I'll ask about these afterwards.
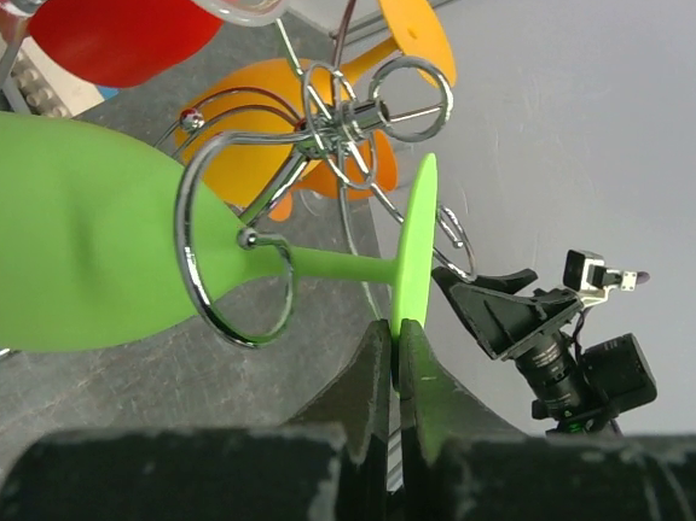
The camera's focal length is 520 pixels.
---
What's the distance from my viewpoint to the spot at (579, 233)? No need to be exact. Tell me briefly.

Looks like 812 millimetres.

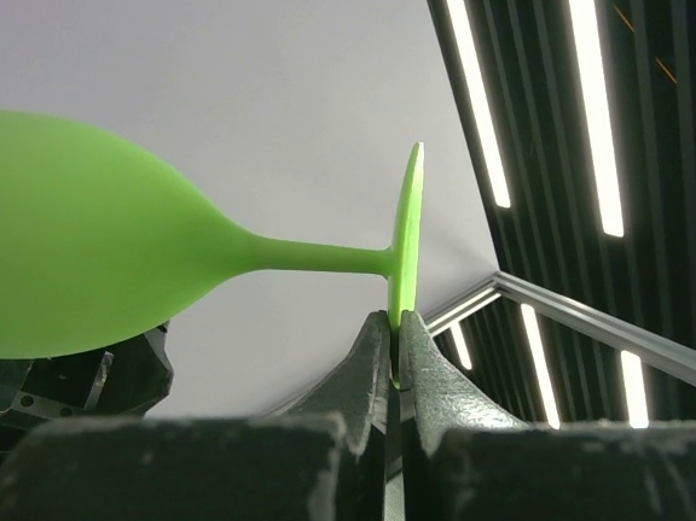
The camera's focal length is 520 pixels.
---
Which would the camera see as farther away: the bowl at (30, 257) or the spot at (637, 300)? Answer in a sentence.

I think the spot at (637, 300).

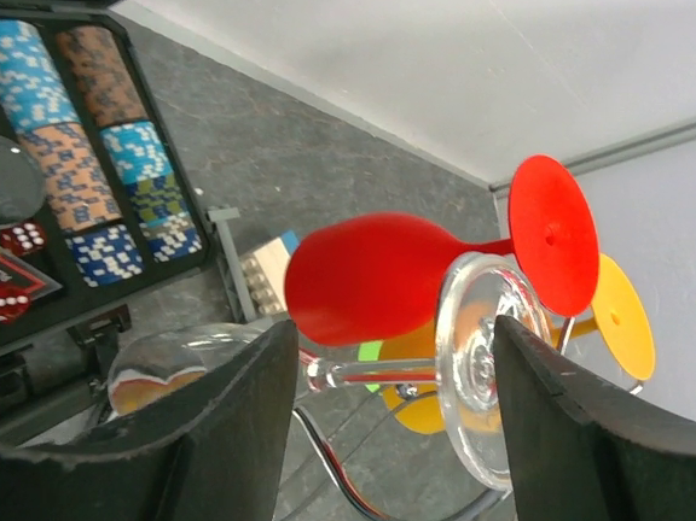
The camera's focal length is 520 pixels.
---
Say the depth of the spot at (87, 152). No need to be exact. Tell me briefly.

Roughly 366 millimetres.

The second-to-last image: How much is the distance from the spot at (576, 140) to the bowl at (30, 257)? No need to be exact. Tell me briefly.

Straight line: 2154 millimetres.

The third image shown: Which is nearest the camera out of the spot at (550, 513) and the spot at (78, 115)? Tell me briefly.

Going with the spot at (550, 513).

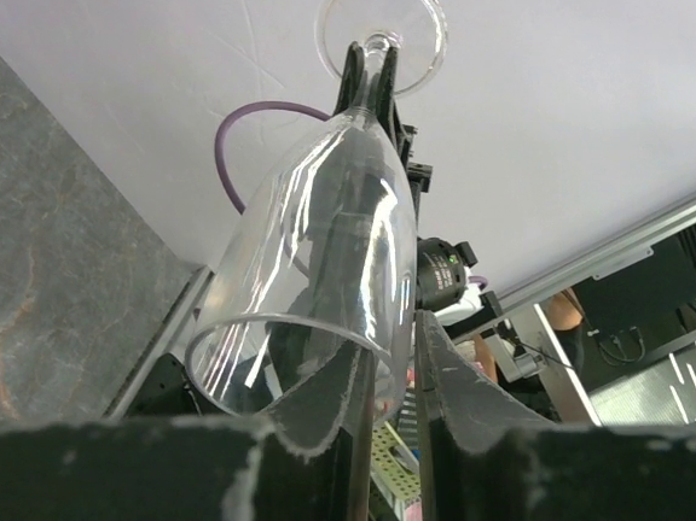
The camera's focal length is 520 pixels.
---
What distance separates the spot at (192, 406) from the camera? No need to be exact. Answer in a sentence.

I'd say 525 millimetres.

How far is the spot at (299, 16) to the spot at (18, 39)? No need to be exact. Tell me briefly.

Around 336 millimetres, point to point.

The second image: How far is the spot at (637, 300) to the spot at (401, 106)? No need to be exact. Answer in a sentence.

They're about 1768 millimetres apart.

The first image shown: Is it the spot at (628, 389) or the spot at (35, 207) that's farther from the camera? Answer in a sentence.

The spot at (628, 389) is farther.

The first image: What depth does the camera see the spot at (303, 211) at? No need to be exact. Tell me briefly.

Roughly 766 millimetres from the viewpoint.

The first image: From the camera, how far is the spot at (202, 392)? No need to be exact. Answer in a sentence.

That's 544 millimetres.

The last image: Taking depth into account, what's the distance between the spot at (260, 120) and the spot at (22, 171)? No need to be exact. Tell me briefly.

Best guess: 272 millimetres.

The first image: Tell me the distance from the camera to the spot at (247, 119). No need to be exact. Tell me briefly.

318 millimetres from the camera.

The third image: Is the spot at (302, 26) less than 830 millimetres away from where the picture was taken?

Yes

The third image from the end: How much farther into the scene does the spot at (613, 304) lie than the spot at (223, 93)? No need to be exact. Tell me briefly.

by 1531 millimetres

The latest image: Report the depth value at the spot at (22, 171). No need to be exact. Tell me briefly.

Depth: 581 millimetres.

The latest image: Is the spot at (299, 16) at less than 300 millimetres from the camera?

No

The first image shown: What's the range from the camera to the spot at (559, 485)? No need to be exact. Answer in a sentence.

The spot at (559, 485) sits about 30 millimetres away.

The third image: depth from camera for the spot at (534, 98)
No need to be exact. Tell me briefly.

Looks like 716 millimetres.

